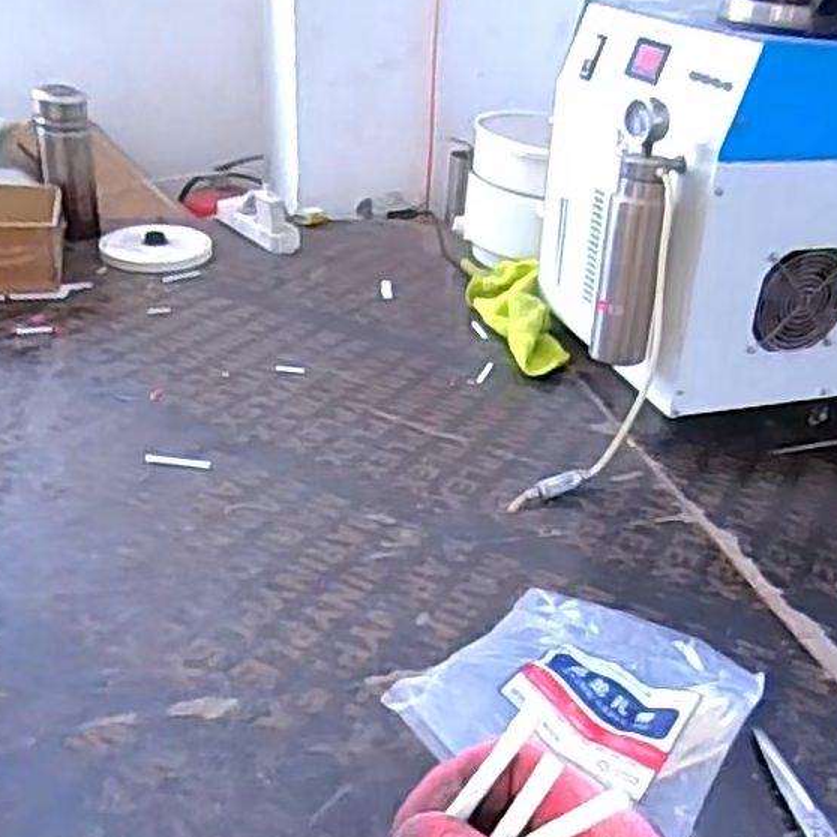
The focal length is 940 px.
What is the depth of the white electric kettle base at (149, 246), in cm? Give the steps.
Endpoints: (98, 252), (213, 246)
Physical size ≈ 17.7 cm
Size in the image = √((213 - 98)² + (252 - 246)²) = 115 px
Distance = focal length × physical size / size in the image = 940 × 17.7 / 115 = 144.7 cm
